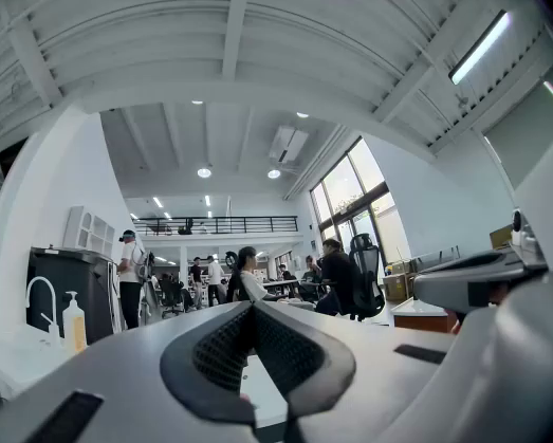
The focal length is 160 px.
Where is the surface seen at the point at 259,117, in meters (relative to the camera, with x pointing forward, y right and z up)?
(4.895, -0.480, 3.533)

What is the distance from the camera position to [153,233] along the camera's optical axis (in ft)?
17.86

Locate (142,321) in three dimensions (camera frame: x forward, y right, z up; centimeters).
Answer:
(236.9, -284.4, -222.7)

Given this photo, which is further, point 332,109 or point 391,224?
point 391,224

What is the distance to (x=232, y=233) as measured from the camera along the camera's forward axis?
6.45 metres

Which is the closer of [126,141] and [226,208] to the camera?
[126,141]

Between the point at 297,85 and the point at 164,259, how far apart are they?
747.9 cm

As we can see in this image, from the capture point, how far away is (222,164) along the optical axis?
21.289 feet

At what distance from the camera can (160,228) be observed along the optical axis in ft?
18.30

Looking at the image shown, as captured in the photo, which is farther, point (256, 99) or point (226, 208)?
point (226, 208)

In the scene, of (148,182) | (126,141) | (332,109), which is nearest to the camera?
(332,109)

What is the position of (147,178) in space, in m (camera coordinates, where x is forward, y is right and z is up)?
(5.409, -5.456, 1.942)

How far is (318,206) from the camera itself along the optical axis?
682.4 centimetres

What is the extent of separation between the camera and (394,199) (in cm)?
346.4

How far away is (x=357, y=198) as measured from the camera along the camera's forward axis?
489.5cm

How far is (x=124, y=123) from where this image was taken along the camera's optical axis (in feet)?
10.71

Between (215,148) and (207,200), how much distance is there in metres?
2.36

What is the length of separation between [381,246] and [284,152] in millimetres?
4076

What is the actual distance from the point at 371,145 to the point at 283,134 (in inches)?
106.41

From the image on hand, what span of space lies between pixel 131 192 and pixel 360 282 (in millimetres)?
8093

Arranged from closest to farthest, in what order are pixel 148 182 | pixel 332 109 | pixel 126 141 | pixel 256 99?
pixel 256 99 < pixel 332 109 < pixel 126 141 < pixel 148 182

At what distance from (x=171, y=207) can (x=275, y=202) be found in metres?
4.88

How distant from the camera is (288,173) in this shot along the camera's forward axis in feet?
24.91
